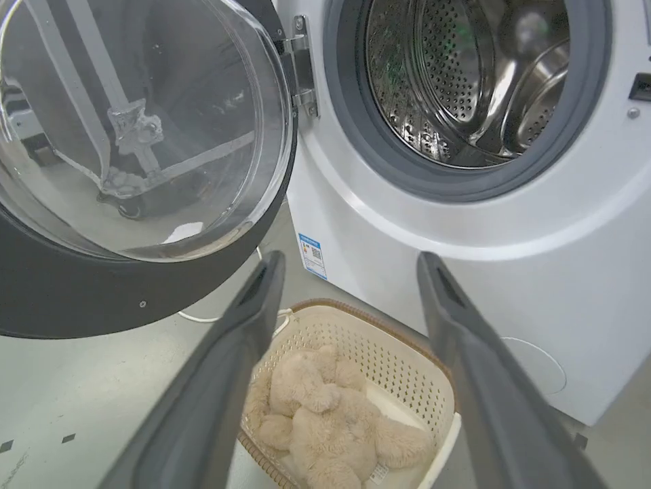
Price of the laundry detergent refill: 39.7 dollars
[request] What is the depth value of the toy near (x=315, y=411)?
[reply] roughly 44.2 centimetres
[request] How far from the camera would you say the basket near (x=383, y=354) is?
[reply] roughly 52.2 centimetres
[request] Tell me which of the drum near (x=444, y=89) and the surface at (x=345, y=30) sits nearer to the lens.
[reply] the surface at (x=345, y=30)
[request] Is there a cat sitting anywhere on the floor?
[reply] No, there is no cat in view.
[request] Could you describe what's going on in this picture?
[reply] A white front-loading washing machine stands with its round door swung open, showing an empty-looking metal drum. On the floor in front of it is a cream basket with a fluffy beige stuffed toy inside. Two dark gripper fingers reach in from the bottom of the view.
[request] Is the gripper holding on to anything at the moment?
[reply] No, nothing.
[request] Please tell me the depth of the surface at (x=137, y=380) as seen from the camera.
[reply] roughly 66.8 centimetres
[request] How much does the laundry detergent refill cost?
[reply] The laundry detergent refill costs 39.7 dollars.
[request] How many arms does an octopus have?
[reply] An octopus has eight arms.
